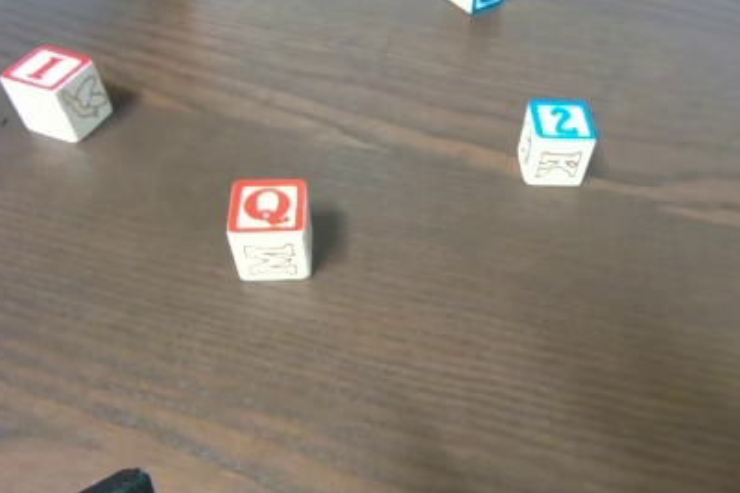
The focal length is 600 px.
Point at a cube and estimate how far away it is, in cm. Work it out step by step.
Location: (50, 82)
Edge pixels: (21, 115), (97, 73)
Size in pixels = √((97 − 21)² + (115 − 73)²) = 87 px
Physical size ≈ 4.2 cm
Distance from the camera = focal length × physical size ÷ size in pixels = 600 × 4.2 ÷ 87 = 29.0 cm
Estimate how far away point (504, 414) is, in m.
0.228
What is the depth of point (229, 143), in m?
0.306
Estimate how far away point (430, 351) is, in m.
0.243
